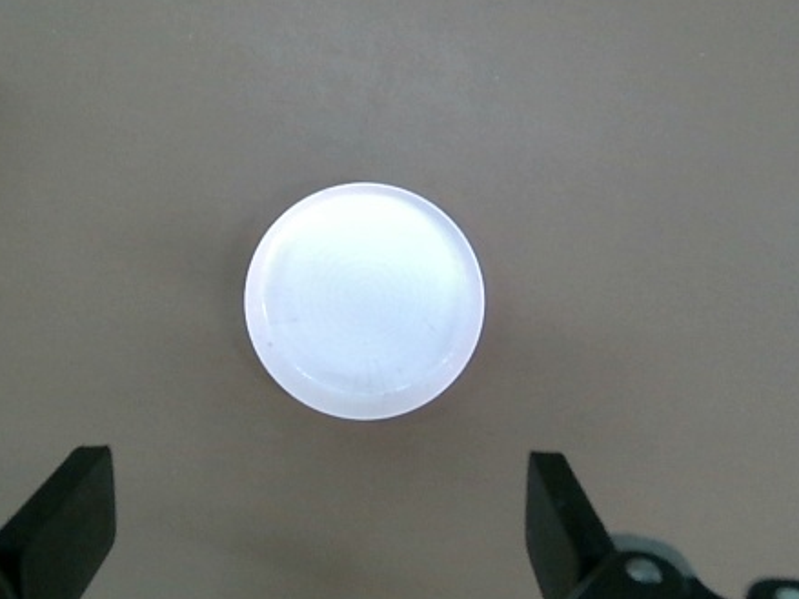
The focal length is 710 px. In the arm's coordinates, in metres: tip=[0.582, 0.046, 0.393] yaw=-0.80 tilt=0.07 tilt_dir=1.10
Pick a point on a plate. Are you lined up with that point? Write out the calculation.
Plate: at (363, 290)
Where the gripper would land: (368, 265)
Error right in the image: about -0.005 m
Error up in the image: about -0.021 m
Image right, in the arm's axes = (cos(yaw), sin(yaw)) = (cos(-0.80), sin(-0.80)) = (0.697, -0.717)
Image up, in the arm's axes = (-sin(yaw), cos(yaw)) = (0.717, 0.697)
Move = error right * image right + error up * image up = -0.005 * (0.697, -0.717) + (-0.021) * (0.717, 0.697) = (-0.019, -0.011) m
Target = tip + move = (0.582, 0.046) + (-0.019, -0.011) = (0.563, 0.035) m
Length of the move = sqrt((-0.019)^2 + (-0.011)^2) = 0.022 m
Lined up (within 0.02 m)? 0.022 >= 0.02, so no
